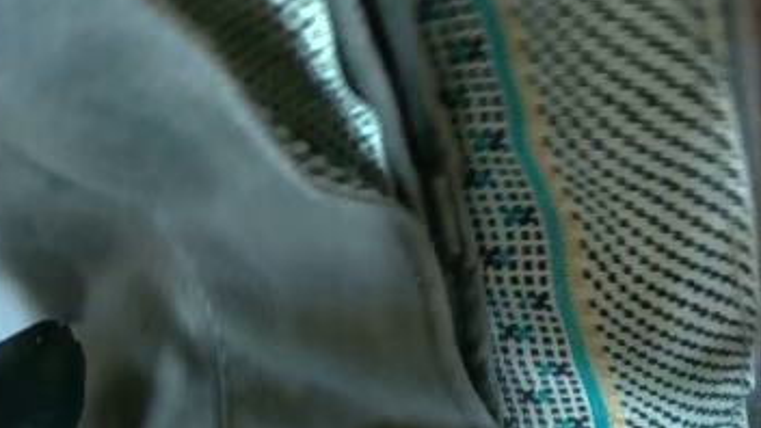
Operator: Robot, how far forward along the gripper's pointing direction is the grey cloth seen at (7, 165) from your fingertips (centimetres)? Tell me briefly.
Robot: Estimated 2.0 centimeters.
Operator: If the gripper were to line up with the grey cloth seen at (7, 165), would it shift left or right? Tell me briefly.
Robot: Left, I think.
Operator: How far is the grey cloth seen at (7, 165) displaced vertically from the end effector's aim, in the end effector frame (centimetres)? Tell me briefly.
Robot: A correction of 1.9 centimeters up.
